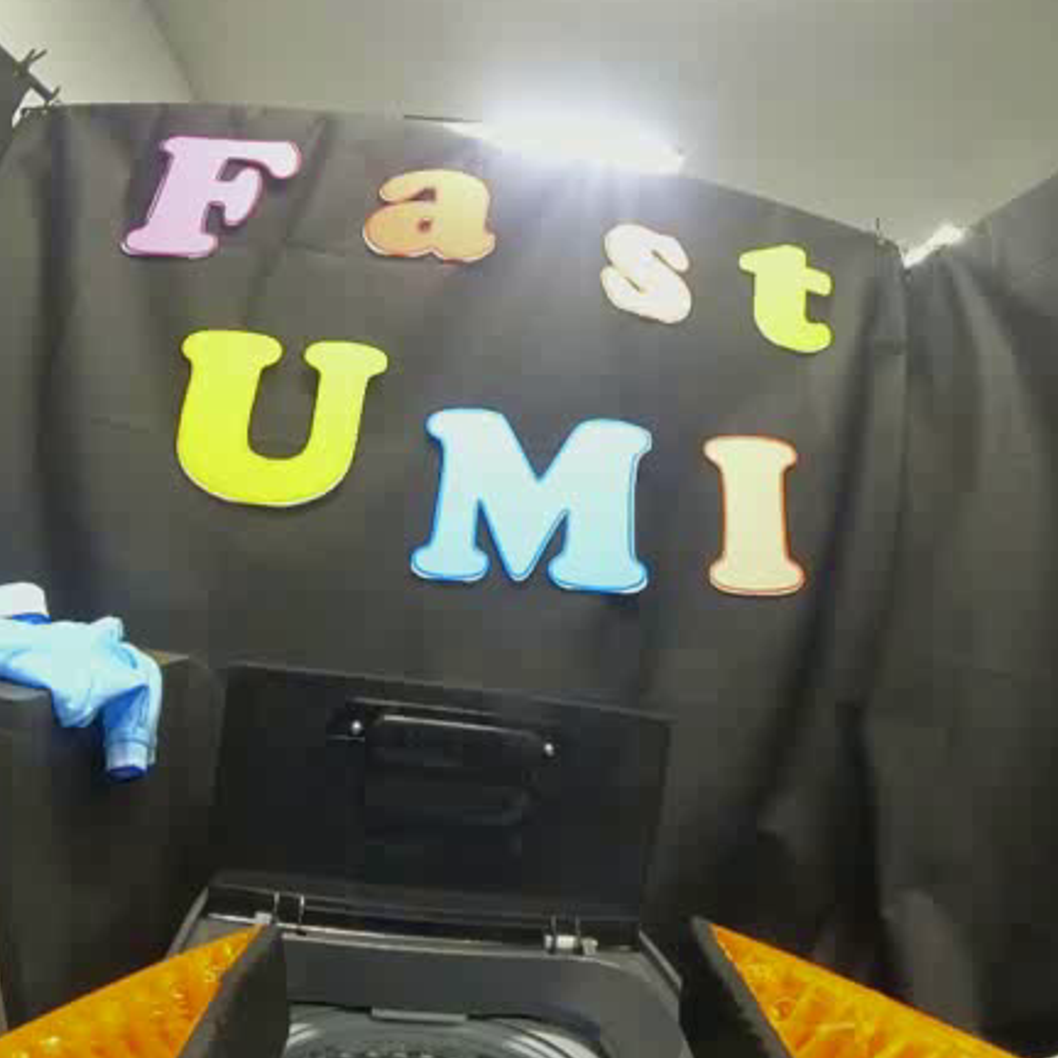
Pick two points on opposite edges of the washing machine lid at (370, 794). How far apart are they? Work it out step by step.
Actual size ≈ 36.5 cm
Edge pixels: (214, 777), (655, 826)
Apparent size = √((655 - 214)² + (826 - 777)²) = 444 px
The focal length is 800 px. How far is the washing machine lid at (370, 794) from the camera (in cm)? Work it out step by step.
Depth = focal length × actual size / apparent size = 800 × 36.5 / 444 = 65.8 cm
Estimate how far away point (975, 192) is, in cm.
211.1
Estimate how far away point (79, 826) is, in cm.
40.5
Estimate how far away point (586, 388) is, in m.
1.239
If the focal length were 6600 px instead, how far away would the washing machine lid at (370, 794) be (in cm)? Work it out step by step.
Depth = focal length × actual size / apparent size = 6600 × 36.5 / 444 = 542.6 cm
